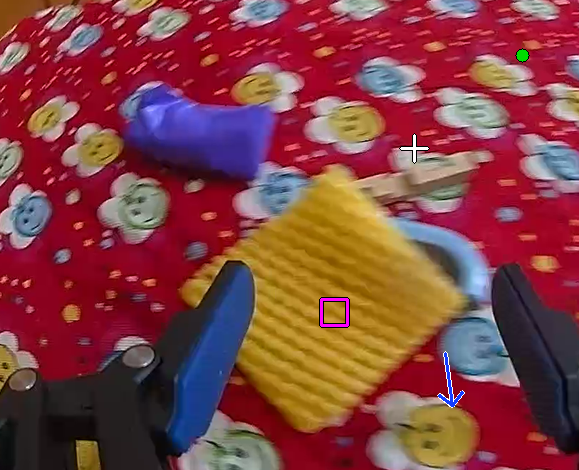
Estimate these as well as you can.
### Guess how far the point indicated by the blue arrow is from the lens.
15.2 centimetres

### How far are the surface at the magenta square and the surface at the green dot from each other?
21.8 centimetres

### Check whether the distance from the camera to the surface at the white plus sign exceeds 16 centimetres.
yes

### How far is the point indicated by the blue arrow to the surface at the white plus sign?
12.9 centimetres

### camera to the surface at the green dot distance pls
24.4 centimetres

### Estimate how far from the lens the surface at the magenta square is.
16.1 centimetres

